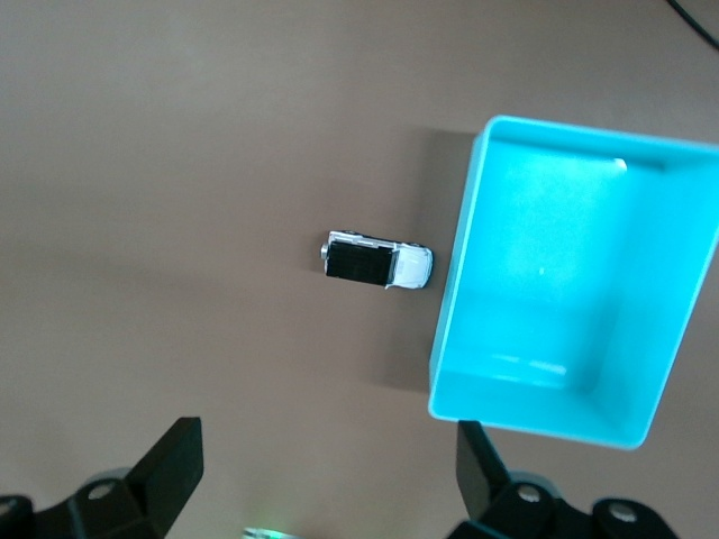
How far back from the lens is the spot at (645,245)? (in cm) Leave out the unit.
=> 49.4
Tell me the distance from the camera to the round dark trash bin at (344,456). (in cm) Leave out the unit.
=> No round dark trash bin in this image.
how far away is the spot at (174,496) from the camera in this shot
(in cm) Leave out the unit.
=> 12.7
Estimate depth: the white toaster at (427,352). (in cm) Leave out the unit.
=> White toaster not found.
